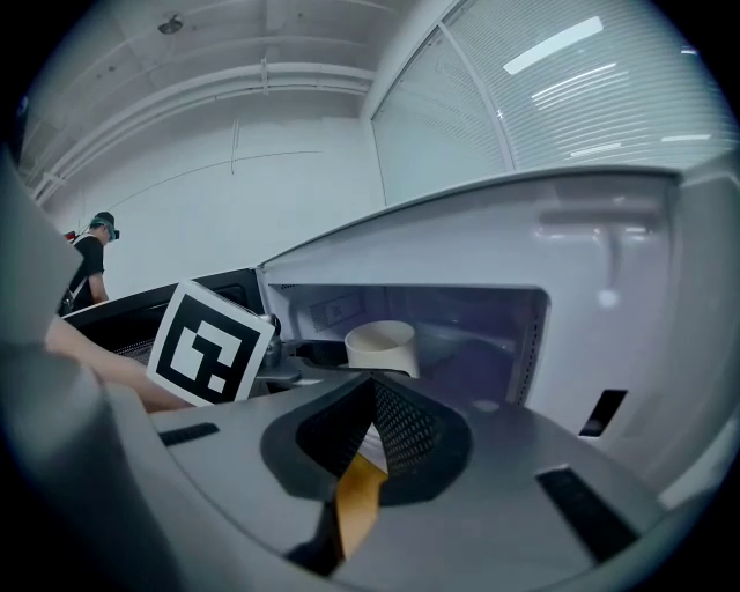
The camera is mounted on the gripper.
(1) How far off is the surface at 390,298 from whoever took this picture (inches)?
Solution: 17.1 inches.
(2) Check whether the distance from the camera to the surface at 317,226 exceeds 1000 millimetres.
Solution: Yes.
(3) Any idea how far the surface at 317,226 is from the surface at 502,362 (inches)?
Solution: 66.9 inches.
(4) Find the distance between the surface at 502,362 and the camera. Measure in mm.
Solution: 257 millimetres.
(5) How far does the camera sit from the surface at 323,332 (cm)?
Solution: 33.6 centimetres.
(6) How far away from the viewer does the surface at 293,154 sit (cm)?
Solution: 140.7 centimetres.
